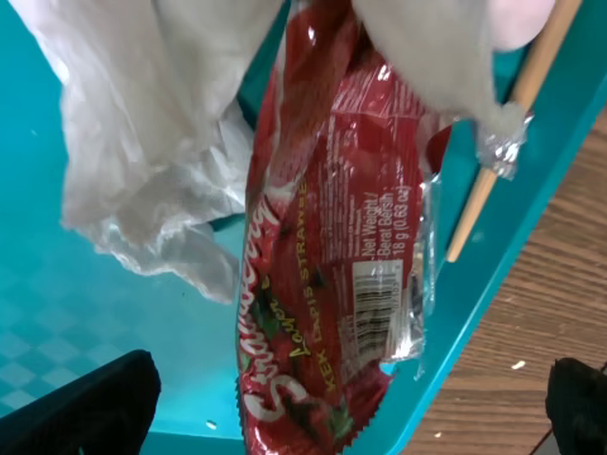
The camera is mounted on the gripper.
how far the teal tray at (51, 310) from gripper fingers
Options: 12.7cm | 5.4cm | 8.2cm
12.7cm
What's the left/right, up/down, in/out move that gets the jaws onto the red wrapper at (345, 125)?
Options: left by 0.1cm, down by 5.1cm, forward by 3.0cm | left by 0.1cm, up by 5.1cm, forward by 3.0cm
left by 0.1cm, up by 5.1cm, forward by 3.0cm
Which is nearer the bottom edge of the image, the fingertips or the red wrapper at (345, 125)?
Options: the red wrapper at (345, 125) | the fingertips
the fingertips
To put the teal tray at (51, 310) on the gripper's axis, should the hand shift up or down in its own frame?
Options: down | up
down
